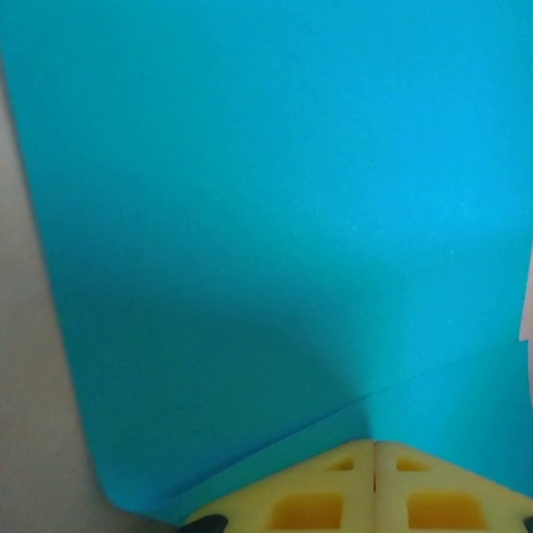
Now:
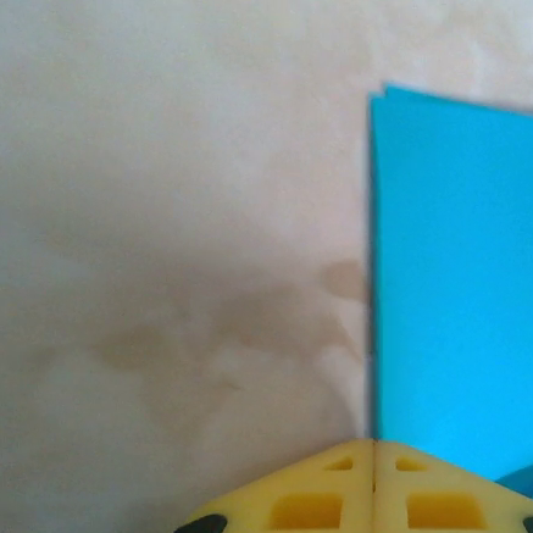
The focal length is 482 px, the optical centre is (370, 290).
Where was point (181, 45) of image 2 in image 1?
out of view
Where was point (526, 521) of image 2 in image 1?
on the gripper
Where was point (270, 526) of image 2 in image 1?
on the gripper
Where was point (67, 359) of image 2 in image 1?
out of view
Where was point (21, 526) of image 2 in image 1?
out of view
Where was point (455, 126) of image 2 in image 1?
out of view
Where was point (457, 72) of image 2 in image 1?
out of view
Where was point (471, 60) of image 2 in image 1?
out of view
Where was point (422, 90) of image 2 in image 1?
out of view
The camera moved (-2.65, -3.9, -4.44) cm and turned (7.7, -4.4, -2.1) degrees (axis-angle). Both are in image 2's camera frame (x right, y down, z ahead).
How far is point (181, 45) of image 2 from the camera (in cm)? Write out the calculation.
In image 1: out of view, so can't triangulate
Depth ~ 6.5 cm
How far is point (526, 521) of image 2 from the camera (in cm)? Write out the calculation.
In image 1: it moves with the camera, so can't triangulate
Depth ~ 6.3 cm
